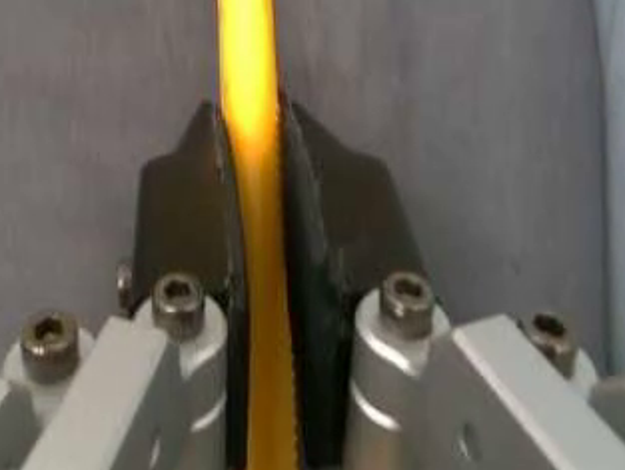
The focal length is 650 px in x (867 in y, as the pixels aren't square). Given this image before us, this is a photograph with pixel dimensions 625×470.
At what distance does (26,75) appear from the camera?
13.7 cm

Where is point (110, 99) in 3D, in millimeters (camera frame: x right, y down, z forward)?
(-46, -23, 143)

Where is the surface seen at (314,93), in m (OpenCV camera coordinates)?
(0.000, -0.026, 0.163)

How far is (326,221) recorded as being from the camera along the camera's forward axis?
0.106 metres

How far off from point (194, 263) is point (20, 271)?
0.060 m

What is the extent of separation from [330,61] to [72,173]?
0.067 m

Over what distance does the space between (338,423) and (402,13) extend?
0.096 metres

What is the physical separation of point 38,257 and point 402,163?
0.089 metres

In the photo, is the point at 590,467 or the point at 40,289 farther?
the point at 40,289

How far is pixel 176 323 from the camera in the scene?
0.283 ft

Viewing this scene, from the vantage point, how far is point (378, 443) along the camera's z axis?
0.094 metres

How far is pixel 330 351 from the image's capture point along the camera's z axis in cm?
9.8

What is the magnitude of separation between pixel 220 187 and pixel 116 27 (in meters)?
0.053

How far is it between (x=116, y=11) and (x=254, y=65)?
0.036 meters

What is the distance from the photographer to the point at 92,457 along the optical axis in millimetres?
63

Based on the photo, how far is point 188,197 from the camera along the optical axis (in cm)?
10.8

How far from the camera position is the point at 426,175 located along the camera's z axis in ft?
0.546

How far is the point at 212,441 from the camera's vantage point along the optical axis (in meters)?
0.090

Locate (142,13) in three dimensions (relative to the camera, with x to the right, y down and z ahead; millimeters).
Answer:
(-40, -39, 146)
